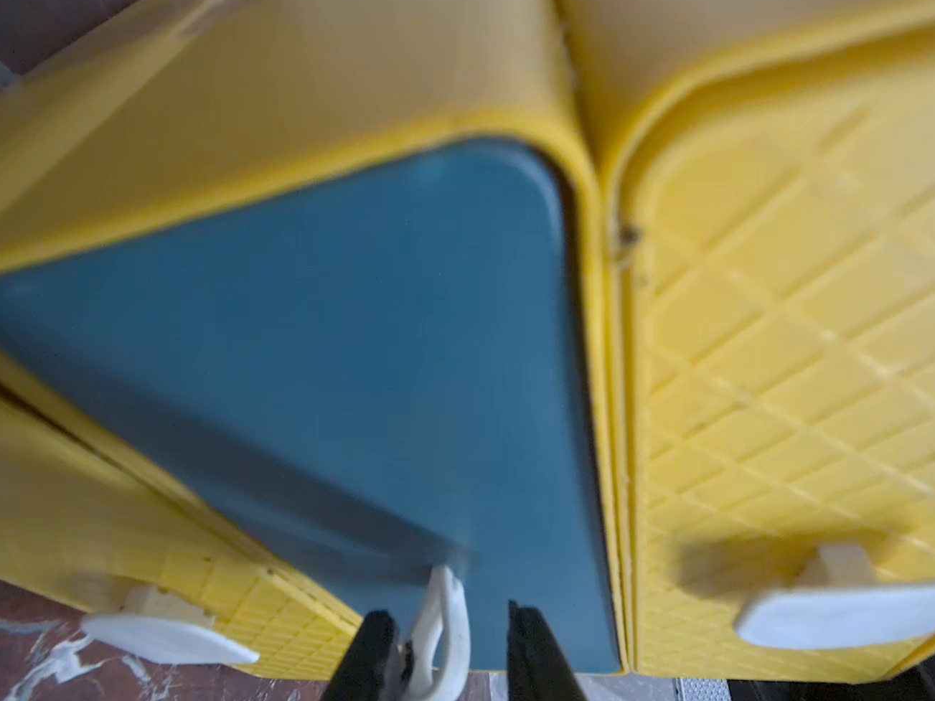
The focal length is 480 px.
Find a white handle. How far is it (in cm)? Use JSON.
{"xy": [444, 600], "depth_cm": 9.2}
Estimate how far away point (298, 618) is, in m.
0.12
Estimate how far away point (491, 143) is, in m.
0.04
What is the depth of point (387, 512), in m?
0.08
